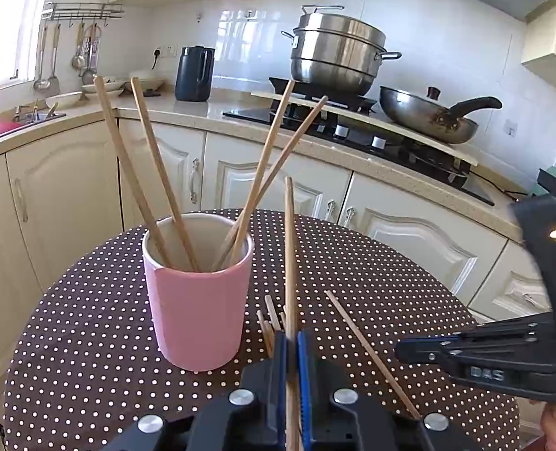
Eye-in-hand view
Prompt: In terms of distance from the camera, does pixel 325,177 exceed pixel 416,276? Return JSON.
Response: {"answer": true}

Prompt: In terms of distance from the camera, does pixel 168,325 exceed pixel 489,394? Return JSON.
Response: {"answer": false}

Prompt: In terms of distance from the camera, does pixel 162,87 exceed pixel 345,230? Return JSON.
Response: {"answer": true}

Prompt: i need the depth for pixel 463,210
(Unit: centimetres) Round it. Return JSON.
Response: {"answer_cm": 56}

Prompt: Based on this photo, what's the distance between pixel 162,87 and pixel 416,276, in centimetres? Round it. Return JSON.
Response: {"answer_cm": 159}

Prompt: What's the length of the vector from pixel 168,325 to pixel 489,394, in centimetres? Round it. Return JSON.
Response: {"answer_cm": 34}

